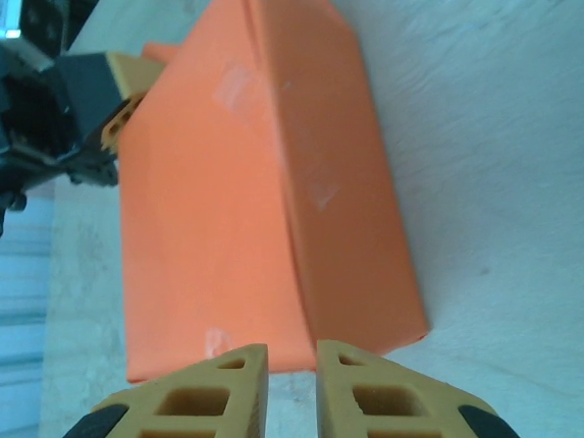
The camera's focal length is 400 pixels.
<question>I need the actual distance from pixel (260, 51) to pixel (454, 85), not the on-screen one. Give it in centimeters.</question>
<answer>The distance is about 8.4 cm.</answer>
<question>Less than 30 cm from the camera: is that where pixel (75, 331) is?</question>
<answer>Nope</answer>
<question>What's the z-distance of pixel (248, 142) from the camera? Give it in centimeters.</question>
<answer>I'd estimate 14.9 cm.</answer>
